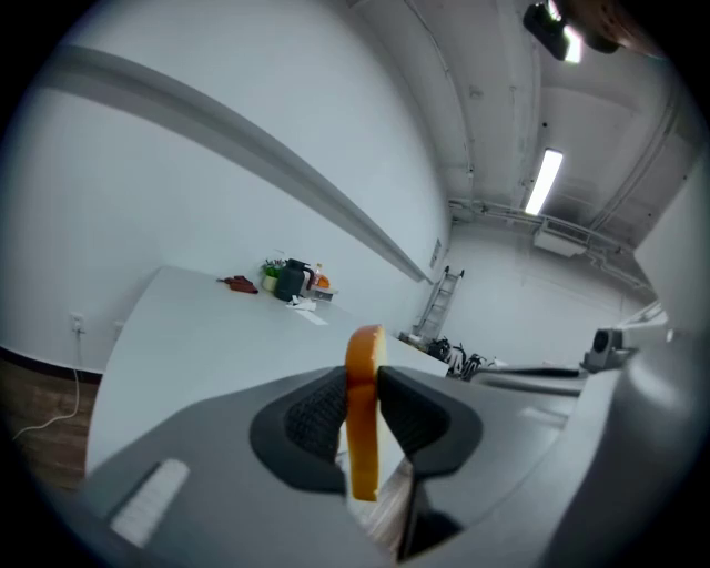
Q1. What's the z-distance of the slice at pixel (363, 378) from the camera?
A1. 9.9 centimetres

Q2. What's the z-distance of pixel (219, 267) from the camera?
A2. 69.5 centimetres

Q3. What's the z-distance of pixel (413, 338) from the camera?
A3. 240.4 centimetres

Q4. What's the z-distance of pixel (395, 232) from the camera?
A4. 159.9 centimetres

